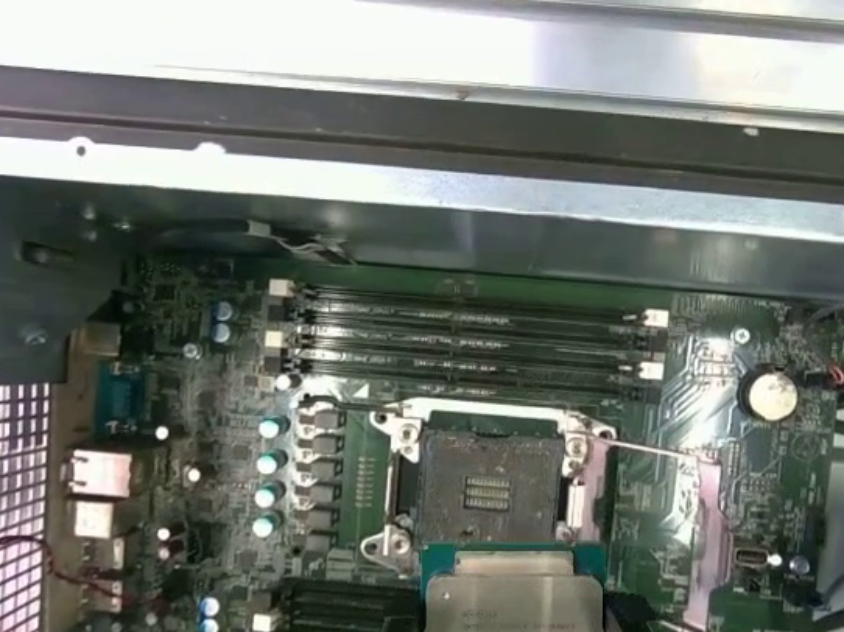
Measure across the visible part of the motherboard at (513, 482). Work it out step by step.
Actual span ≈ 28.7 cm
Endpoints: (151, 482), (826, 482)
Apparent span = 826 - 151 = 675 px
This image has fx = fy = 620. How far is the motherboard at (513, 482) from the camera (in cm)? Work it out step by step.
Distance = focal length * actual span / apparent span = 620 * 28.7 / 675 = 26.4 cm
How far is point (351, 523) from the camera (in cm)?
26.4
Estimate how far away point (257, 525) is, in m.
0.255
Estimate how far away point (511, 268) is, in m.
0.243
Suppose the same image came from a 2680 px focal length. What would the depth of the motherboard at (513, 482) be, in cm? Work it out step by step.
Distance = focal length * actual span / apparent span = 2680 * 28.7 / 675 = 113.9 cm
